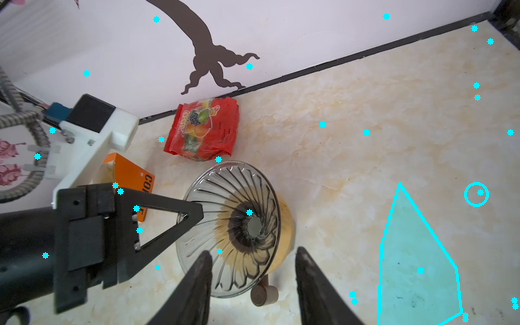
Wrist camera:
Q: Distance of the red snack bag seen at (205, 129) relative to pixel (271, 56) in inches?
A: Pixel (271, 56) and the red snack bag seen at (205, 129) are 9.4 inches apart.
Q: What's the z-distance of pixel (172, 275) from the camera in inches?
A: By my estimate, pixel (172, 275) is 13.5 inches from the camera.
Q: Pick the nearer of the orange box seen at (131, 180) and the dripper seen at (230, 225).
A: Weighing the orange box seen at (131, 180) against the dripper seen at (230, 225) for camera distance, the nearer is the dripper.
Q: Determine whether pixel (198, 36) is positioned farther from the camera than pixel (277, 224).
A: Yes.
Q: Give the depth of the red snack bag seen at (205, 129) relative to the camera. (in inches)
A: In camera coordinates, the red snack bag seen at (205, 129) has a depth of 16.5 inches.
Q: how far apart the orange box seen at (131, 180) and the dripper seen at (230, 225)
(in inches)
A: The segment joining the orange box seen at (131, 180) and the dripper seen at (230, 225) has a length of 12.1 inches.
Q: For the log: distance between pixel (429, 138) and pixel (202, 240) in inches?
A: The vector from pixel (429, 138) to pixel (202, 240) has a length of 14.3 inches.
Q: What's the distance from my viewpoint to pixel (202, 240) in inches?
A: From the viewpoint of this photo, pixel (202, 240) is 7.6 inches away.
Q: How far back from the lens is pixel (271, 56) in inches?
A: Pixel (271, 56) appears at a camera distance of 18.0 inches.
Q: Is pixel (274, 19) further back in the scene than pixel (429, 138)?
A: Yes.
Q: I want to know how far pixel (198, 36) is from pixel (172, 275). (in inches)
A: The Euclidean distance from pixel (198, 36) to pixel (172, 275) measures 18.9 inches.
